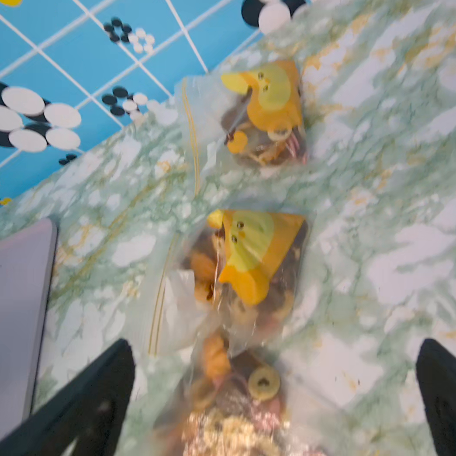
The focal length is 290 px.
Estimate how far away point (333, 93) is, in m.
0.382
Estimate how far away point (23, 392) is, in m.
0.407
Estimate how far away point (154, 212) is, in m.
0.433
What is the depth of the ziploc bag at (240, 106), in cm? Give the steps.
Real size ≈ 12.4 cm
Edge pixels: (233, 72), (253, 166)
Size in the image = √((253 − 233)² + (166 − 72)²) = 96 px
Depth = focal length × real size ÷ size in the image = 290 × 12.4 ÷ 96 = 37.5 cm
